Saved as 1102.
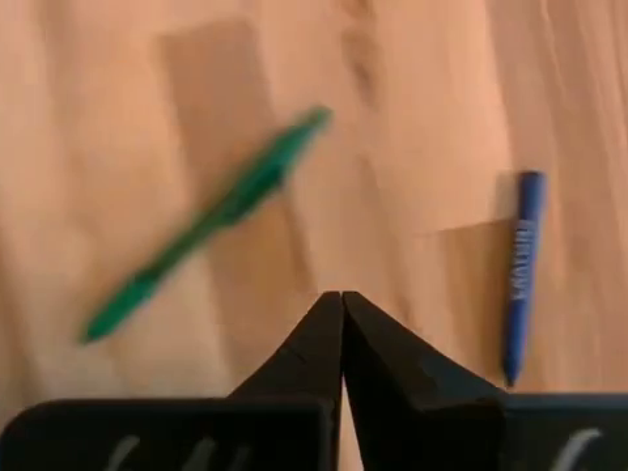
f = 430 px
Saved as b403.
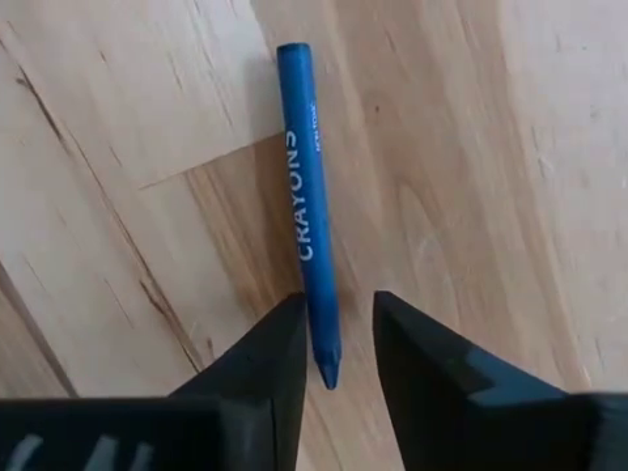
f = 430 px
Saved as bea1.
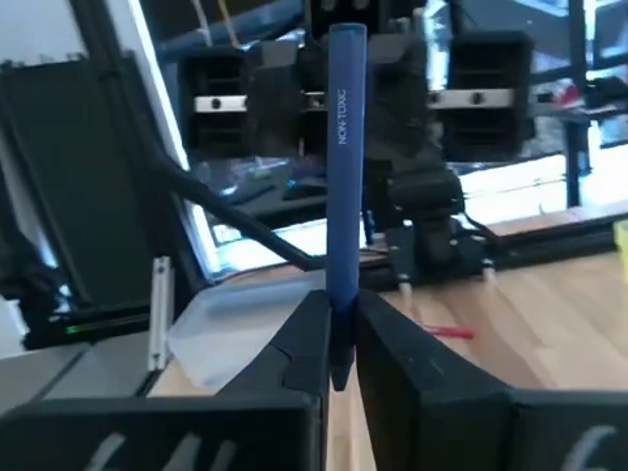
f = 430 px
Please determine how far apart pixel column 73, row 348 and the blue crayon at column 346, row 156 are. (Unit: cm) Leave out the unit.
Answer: 68.4
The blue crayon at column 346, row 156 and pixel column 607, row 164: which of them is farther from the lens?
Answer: pixel column 607, row 164
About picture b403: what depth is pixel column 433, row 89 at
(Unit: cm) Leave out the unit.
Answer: 10.1
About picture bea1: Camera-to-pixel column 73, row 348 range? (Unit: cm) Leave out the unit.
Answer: 63.5
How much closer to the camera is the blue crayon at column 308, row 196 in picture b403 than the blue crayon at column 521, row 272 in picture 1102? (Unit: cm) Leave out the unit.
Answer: 6.8
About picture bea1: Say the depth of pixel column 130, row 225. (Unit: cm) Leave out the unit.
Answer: 269.0
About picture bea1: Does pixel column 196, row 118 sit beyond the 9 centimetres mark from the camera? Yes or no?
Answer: yes
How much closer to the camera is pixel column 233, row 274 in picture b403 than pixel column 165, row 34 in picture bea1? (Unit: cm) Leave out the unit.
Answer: 297.3
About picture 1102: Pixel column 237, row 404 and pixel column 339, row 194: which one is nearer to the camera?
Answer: pixel column 237, row 404
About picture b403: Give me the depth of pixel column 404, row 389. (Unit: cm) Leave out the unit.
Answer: 8.2
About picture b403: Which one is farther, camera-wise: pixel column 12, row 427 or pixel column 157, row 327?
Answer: pixel column 157, row 327
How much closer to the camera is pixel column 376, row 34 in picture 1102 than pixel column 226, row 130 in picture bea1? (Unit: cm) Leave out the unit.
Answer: 5.6
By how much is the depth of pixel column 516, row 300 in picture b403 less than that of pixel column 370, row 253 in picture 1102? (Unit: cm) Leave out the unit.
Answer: 5.9
